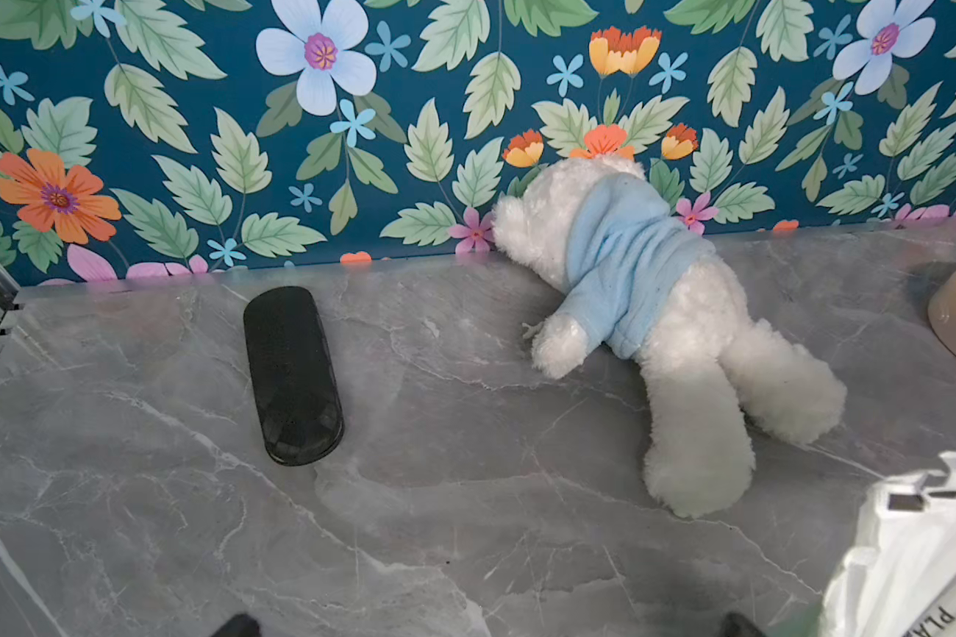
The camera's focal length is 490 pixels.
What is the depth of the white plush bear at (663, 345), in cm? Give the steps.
Physical span ≈ 25.6 cm
Edge pixels: (524, 192), (750, 441)
Span in the image = √((750 − 524)² + (441 − 192)²) = 336 px
Depth = focal length × physical span / span in the image = 490 × 25.6 / 336 = 37.3 cm
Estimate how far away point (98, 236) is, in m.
0.455
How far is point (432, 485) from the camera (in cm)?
37.2
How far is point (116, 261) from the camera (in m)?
0.475
